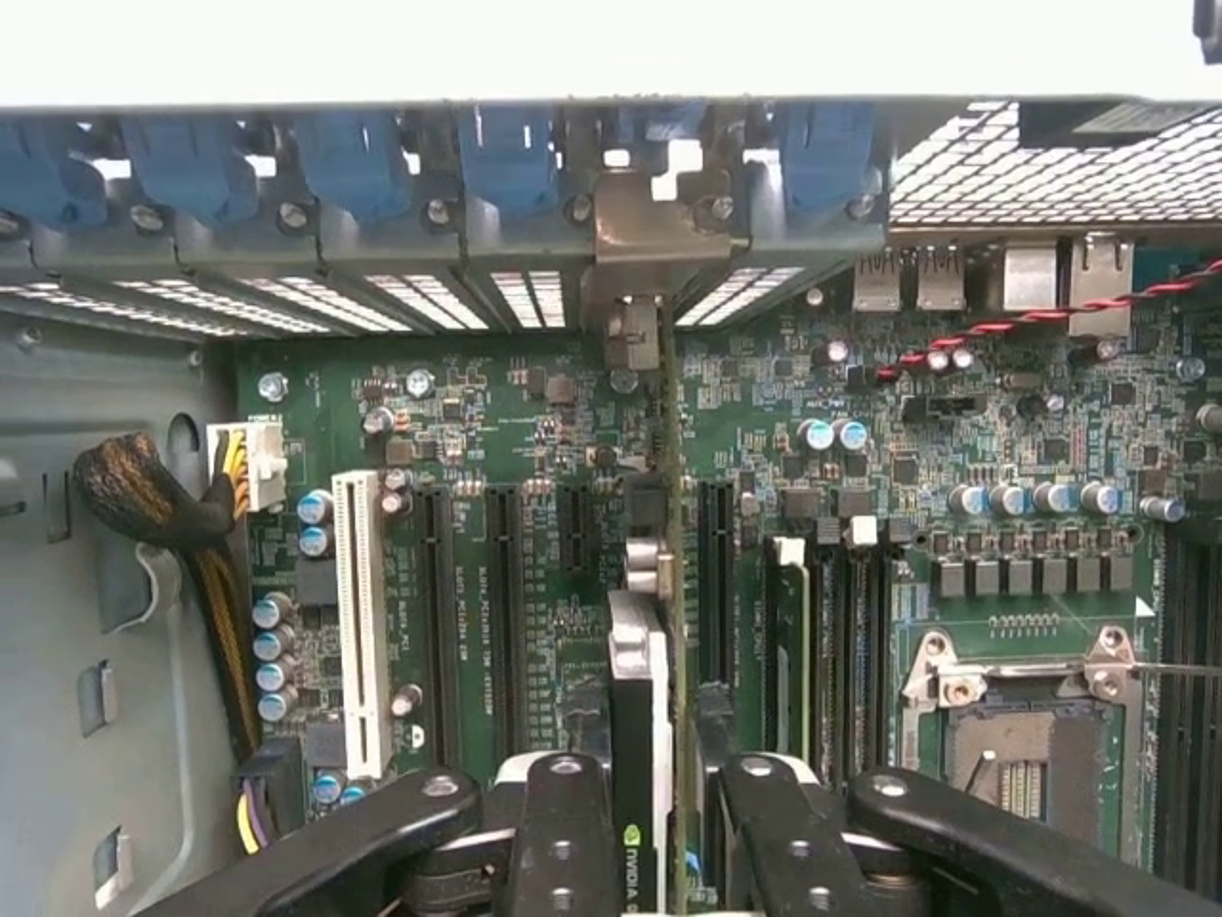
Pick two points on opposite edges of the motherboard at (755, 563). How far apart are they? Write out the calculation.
Actual size ≈ 27.8 cm
Edge pixels: (248, 541), (1165, 582)
Apparent size = √((1165 − 248)² + (582 − 541)²) = 918 px
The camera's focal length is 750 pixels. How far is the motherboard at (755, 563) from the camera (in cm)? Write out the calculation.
Depth = focal length × actual size ÷ apparent size = 750 × 27.8 ÷ 918 = 22.7 cm
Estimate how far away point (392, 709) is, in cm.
22.1
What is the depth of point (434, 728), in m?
0.22
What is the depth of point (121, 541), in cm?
17.2
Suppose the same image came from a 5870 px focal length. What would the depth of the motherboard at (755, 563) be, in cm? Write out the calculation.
Depth = focal length × actual size ÷ apparent size = 5870 × 27.8 ÷ 918 = 177.8 cm
